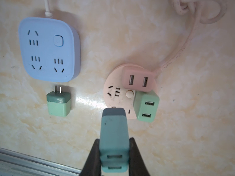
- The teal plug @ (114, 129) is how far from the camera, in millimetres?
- 89 mm
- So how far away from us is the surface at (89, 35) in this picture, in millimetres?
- 185 mm
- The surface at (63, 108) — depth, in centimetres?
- 20.0 cm
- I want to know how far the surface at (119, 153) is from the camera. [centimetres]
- 7.7 cm
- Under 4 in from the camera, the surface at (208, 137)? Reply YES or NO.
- NO
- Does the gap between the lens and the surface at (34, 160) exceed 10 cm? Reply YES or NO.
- YES
